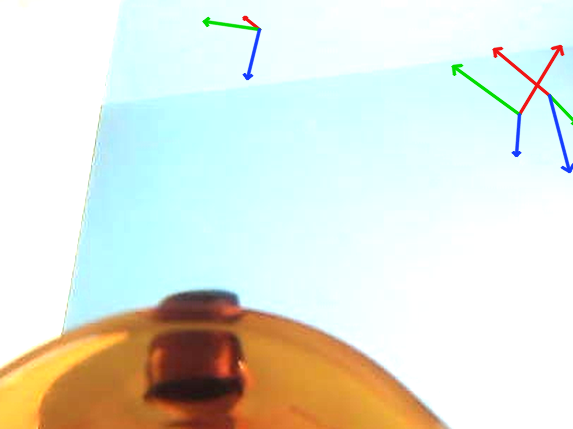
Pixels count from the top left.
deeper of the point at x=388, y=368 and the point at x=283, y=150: the point at x=283, y=150
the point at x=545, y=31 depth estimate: 2.43m
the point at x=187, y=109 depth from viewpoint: 2.61m
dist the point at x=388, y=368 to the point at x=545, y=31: 1.43m
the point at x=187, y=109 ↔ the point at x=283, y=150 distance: 0.48m
